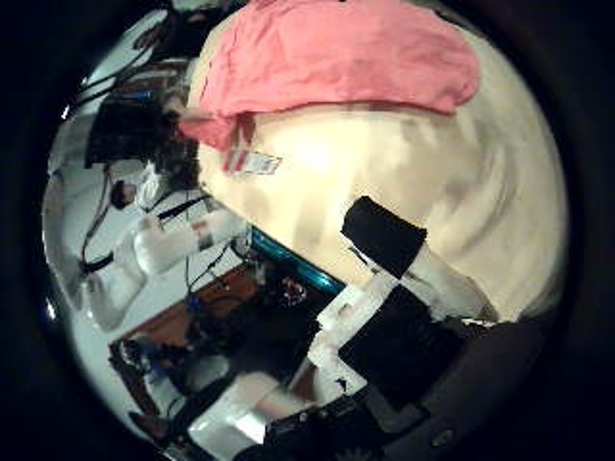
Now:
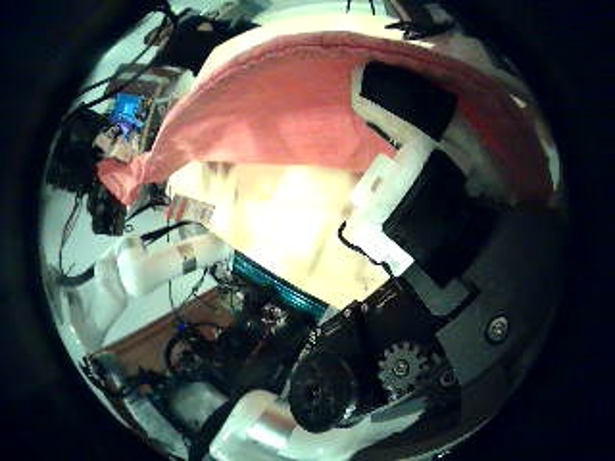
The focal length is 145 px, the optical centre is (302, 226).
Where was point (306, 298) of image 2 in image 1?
[322, 274]
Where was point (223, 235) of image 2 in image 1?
[240, 210]
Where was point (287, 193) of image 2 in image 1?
[295, 157]
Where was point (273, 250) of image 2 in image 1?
[285, 223]
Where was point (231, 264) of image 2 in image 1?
[250, 238]
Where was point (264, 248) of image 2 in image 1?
[276, 221]
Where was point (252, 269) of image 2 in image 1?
[270, 244]
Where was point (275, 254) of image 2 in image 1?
[287, 227]
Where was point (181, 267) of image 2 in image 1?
[197, 245]
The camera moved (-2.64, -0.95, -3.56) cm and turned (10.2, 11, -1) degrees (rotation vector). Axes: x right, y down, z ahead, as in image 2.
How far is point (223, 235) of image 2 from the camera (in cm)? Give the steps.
In image 1: (240, 210)
Lens distortion: small
Without the rotation = (240, 210) rotated by (-10.2, -11, 1) degrees = (204, 234)
Shift in x = 204 − 223 = -19 px
Pixels from centre = 204 − 302 = -98 px
Depth = (focal length × move right − pixels from centre × move ahead) ÷ shift = (145 × (-2.64) − (-98) × (-3.56)) ÷ (-19) = (-382.8 − 348.88) ÷ (-19) = -731.68 ÷ (-19) = 38.5 cm
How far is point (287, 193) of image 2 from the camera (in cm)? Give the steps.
In image 1: (295, 157)
Lens distortion: small
Without the rotation = (295, 157) rotated by (-10.2, -11, 1) degrees = (269, 185)
Shift in x = 269 − 287 = -18 px
Pixels from centre = 269 − 302 = -33 px
Depth = (focal length × move right − pixels from centre × move ahead) ÷ shift = (145 × (-2.64) − (-33) × (-3.56)) ÷ (-18) = (-382.8 − 117.48) ÷ (-18) = -500.28 ÷ (-18) = 27.8 cm
